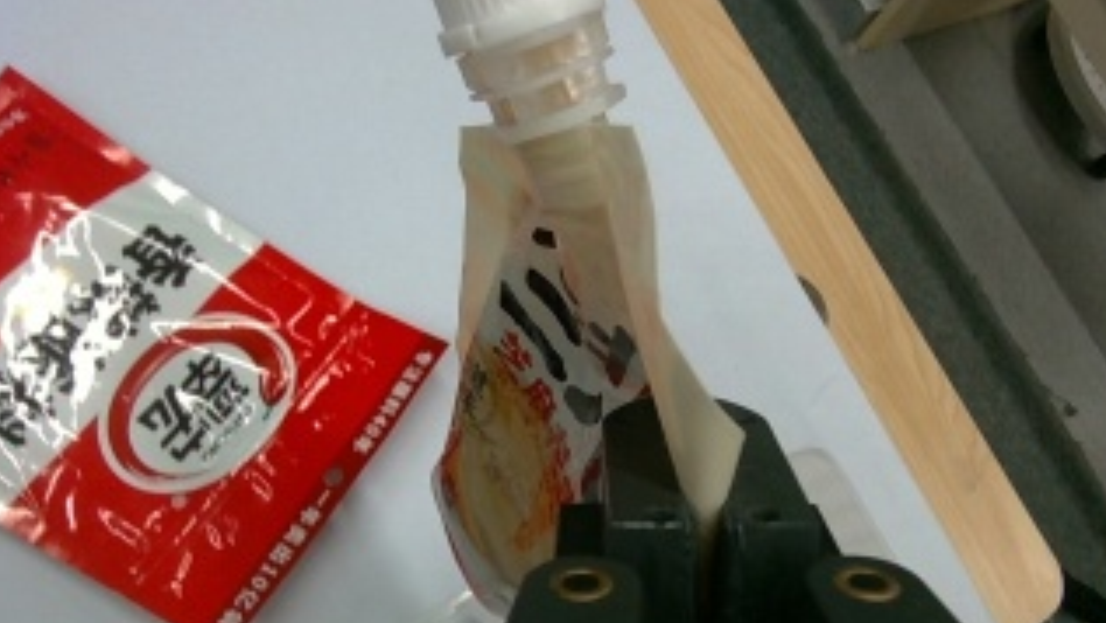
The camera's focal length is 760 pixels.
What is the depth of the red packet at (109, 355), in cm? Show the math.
True size ≈ 15.4 cm
Edges: (4, 523), (204, 206)
Size in the image = √((204 − 4)² + (523 − 206)²) = 375 px
Distance = focal length × true size ÷ size in the image = 760 × 15.4 ÷ 375 = 31.2 cm
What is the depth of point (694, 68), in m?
0.51
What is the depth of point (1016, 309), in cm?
143.3
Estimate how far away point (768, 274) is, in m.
0.45
